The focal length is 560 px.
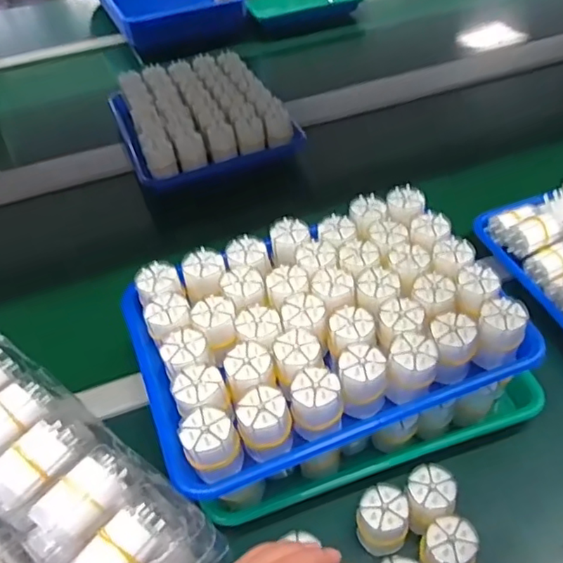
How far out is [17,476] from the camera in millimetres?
412

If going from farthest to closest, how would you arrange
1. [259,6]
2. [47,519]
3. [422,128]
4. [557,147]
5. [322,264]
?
1. [259,6]
2. [422,128]
3. [557,147]
4. [322,264]
5. [47,519]

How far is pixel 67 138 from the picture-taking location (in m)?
1.49

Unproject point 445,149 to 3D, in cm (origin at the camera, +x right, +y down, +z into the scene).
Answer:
(24.2, -19.1, 84.1)

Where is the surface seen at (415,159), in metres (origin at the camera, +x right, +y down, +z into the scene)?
(0.203, -0.181, 0.863)

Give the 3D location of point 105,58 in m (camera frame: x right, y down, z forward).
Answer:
(-0.430, -0.543, 1.504)

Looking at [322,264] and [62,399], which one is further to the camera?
[322,264]

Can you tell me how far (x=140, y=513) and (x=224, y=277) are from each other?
217 mm

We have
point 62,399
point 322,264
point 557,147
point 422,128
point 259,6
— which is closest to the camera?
point 62,399

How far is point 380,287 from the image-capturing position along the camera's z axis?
19.33 inches

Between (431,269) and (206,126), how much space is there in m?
0.47

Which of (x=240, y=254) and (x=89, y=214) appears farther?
(x=89, y=214)

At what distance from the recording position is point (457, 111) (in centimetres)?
81.1

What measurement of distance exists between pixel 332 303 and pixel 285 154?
17.59 inches

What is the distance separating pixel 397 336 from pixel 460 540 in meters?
0.16

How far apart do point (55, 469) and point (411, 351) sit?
0.28 meters

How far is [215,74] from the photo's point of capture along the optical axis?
0.99 meters

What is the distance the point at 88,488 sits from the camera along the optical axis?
1.271 ft

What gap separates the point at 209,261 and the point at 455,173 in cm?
47.8

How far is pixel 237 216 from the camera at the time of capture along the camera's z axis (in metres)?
0.91

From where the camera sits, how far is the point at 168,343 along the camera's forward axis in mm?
465

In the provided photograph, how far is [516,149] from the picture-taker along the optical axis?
78.9 centimetres

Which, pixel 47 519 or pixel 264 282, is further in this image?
pixel 264 282
